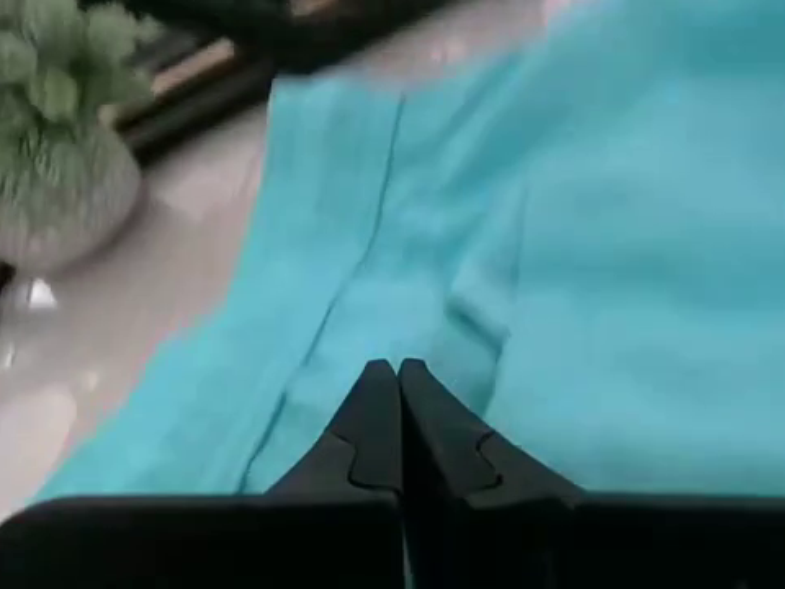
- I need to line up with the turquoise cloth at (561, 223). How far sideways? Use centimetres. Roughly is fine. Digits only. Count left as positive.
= -6
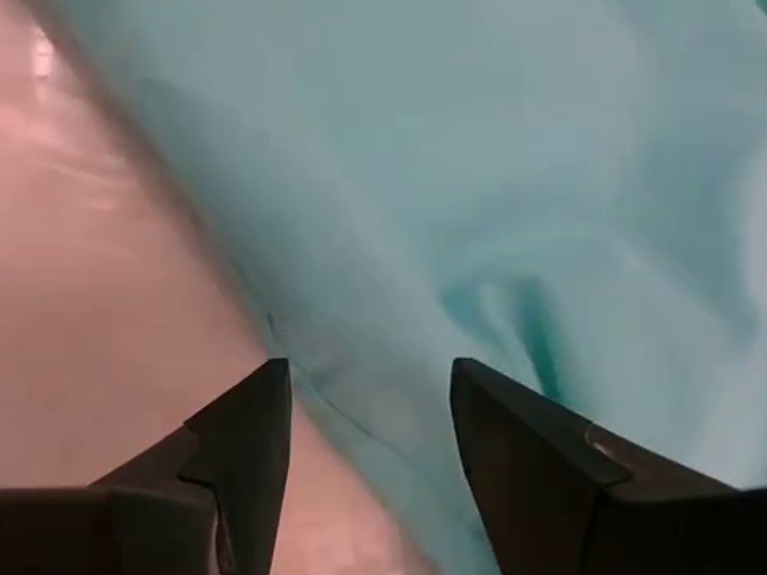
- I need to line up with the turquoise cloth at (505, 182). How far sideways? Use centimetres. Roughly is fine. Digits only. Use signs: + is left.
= -5
